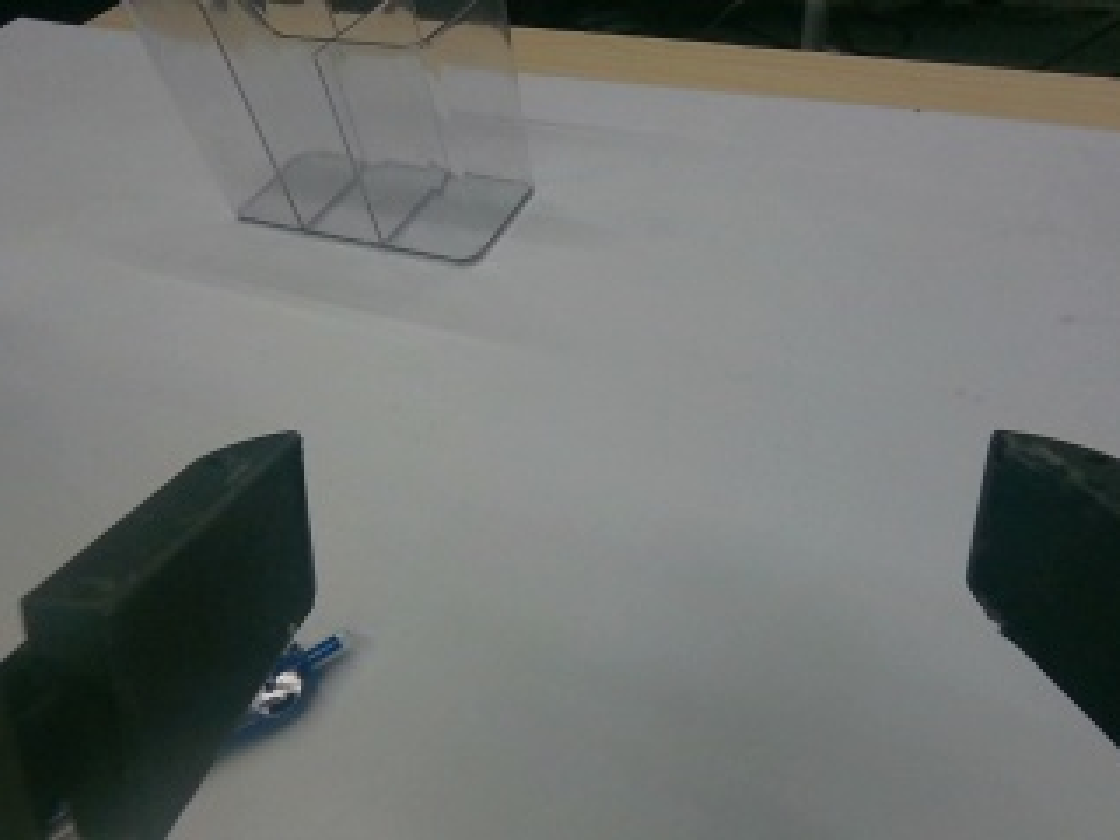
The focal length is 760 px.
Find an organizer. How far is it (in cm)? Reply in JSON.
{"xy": [344, 99], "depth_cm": 25.8}
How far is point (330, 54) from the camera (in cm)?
24.6
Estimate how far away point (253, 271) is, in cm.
31.3
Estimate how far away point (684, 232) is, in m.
0.298
